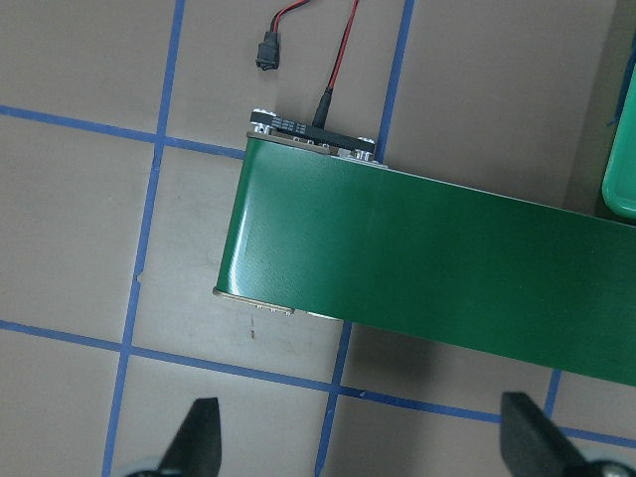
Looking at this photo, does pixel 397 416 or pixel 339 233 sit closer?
pixel 339 233

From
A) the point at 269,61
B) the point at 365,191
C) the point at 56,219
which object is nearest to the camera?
the point at 365,191

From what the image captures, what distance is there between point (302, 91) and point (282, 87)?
22 mm

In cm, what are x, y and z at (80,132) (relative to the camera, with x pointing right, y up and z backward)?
(-26.2, 11.8, -50.3)

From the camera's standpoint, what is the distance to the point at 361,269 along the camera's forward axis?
435mm

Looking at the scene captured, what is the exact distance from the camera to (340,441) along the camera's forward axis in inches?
20.59

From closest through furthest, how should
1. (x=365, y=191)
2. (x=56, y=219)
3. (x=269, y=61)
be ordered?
(x=365, y=191)
(x=269, y=61)
(x=56, y=219)

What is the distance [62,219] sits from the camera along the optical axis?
0.510 meters

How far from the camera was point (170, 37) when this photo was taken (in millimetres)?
494

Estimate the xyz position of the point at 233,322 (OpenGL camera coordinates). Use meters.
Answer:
(-0.098, -0.092, -0.515)

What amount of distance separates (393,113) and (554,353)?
0.947 ft

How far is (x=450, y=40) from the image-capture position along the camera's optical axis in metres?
0.489

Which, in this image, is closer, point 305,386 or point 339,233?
point 339,233

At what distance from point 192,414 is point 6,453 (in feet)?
1.812

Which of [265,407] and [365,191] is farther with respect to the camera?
[265,407]

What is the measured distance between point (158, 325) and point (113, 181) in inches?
6.57

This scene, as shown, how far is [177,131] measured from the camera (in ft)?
1.644

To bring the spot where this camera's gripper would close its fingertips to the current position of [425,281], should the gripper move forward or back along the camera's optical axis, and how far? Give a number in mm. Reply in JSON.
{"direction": "forward", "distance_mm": 275}

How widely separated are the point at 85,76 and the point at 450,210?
411mm

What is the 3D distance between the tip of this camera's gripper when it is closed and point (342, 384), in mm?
373

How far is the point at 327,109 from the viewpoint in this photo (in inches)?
19.42

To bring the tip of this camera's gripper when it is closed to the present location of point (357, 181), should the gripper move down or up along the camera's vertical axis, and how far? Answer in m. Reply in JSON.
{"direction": "up", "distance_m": 0.113}

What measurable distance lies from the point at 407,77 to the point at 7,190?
45.6cm

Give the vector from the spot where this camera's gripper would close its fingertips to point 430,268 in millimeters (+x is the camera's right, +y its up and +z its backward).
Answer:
(91, 31, -274)

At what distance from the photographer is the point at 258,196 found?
433 millimetres

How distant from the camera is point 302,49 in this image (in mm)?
492

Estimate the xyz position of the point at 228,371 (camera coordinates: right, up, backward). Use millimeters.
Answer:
(-104, -147, -519)
